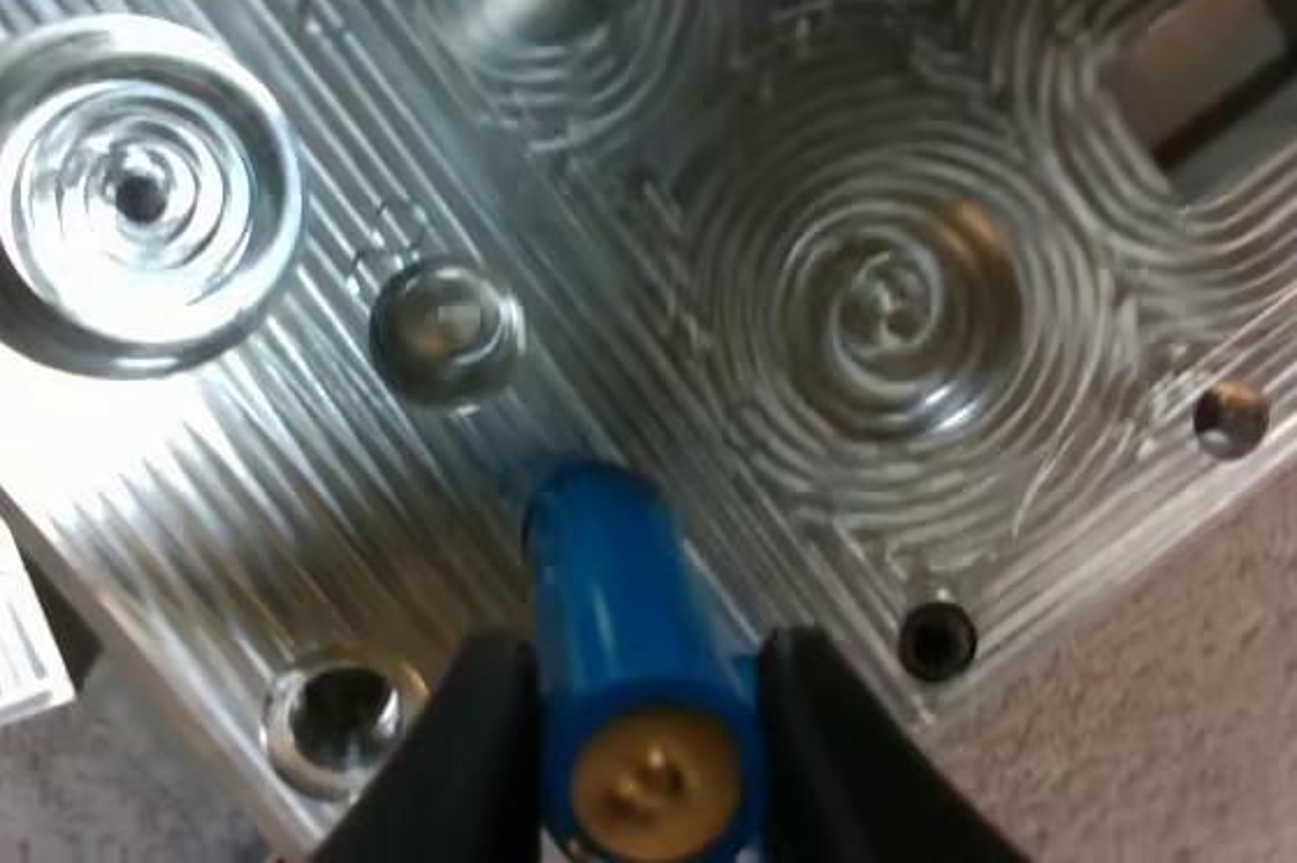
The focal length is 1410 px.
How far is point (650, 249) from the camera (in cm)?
16.7
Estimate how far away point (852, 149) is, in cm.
17.0
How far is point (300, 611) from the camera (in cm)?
16.5
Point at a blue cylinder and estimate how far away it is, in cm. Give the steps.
Pixel: (655, 764)
Edge pixels: (541, 670), (731, 659)
Size in the image = sqrt((731 - 541)**2 + (670 - 659)**2) = 190 px
True size ~ 1.4 cm
Distance = focal length * true size / size in the image = 1410 * 1.4 / 190 = 10.4 cm
